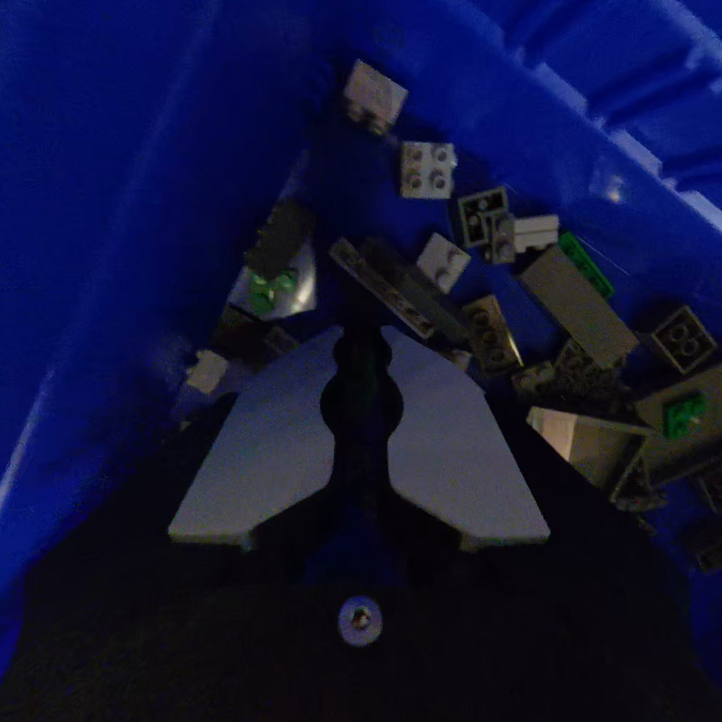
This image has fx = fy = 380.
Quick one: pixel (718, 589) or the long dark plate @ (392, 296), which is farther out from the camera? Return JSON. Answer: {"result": "pixel (718, 589)"}
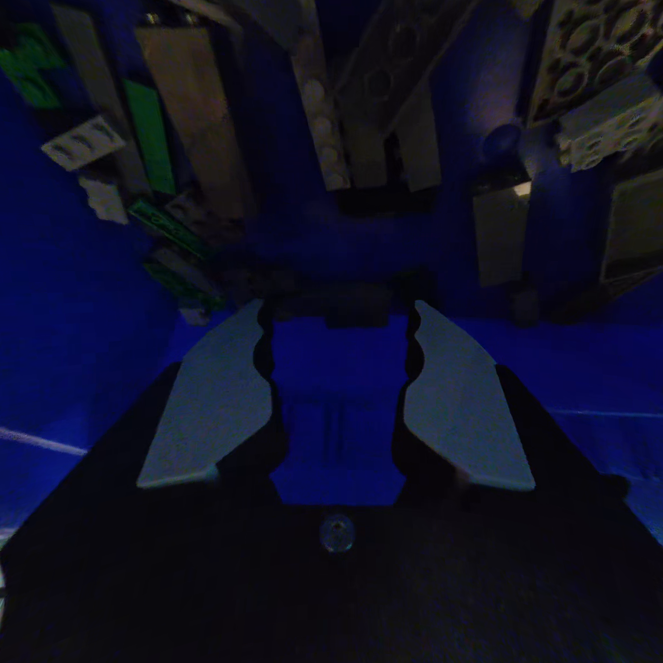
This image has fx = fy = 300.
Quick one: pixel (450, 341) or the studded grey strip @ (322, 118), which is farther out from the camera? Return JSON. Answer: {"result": "pixel (450, 341)"}
